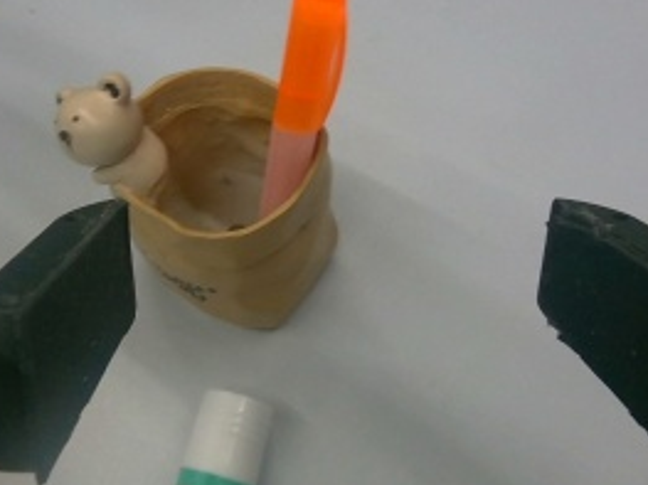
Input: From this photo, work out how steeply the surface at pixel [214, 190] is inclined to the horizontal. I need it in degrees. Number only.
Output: 56
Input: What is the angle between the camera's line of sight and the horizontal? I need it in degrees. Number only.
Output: 60
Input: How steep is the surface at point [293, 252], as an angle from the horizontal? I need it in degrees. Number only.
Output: 88
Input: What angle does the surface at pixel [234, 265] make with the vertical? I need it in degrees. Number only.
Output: 0
